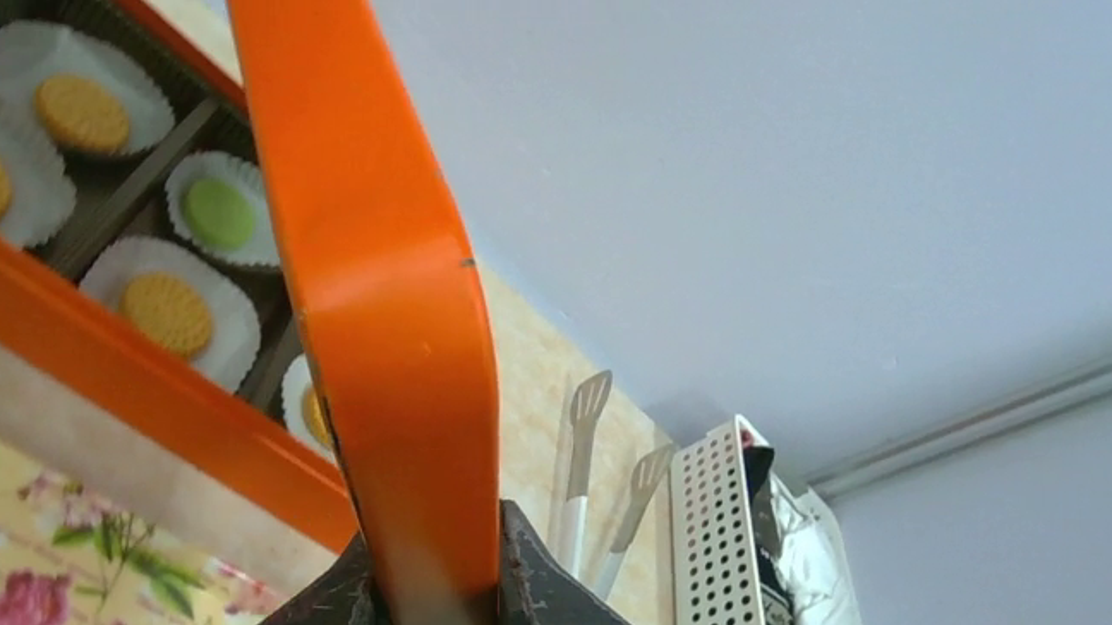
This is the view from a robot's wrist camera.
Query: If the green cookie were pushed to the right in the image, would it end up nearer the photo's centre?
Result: Yes
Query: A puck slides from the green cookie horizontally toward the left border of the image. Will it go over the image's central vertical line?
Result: No
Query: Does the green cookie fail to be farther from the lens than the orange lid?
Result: No
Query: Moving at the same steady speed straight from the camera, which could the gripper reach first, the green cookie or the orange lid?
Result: The orange lid
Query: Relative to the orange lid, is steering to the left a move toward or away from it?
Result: Toward
